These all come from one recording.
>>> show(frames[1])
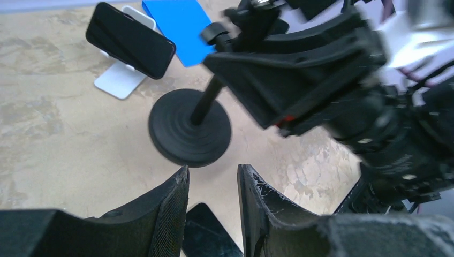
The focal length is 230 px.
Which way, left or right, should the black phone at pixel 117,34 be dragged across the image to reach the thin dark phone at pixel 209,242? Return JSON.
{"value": "right"}
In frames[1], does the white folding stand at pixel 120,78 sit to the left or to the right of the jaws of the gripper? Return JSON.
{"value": "left"}
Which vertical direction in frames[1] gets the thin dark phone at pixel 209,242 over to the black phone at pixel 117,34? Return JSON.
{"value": "up"}
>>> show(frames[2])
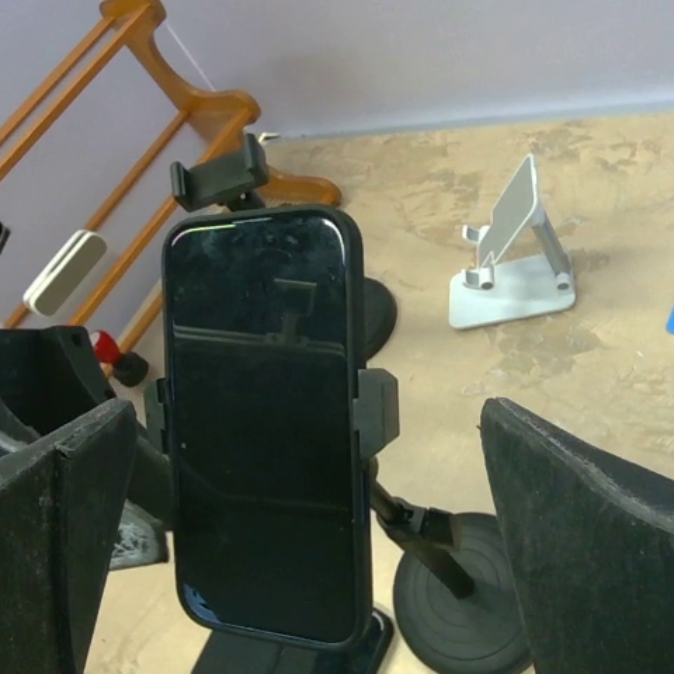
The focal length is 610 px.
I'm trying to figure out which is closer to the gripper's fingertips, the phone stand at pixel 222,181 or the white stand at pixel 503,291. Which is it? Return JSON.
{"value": "phone stand"}
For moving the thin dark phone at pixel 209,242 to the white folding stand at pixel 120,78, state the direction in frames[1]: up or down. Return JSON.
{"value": "up"}
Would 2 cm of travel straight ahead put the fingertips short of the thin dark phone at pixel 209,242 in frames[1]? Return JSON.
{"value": true}
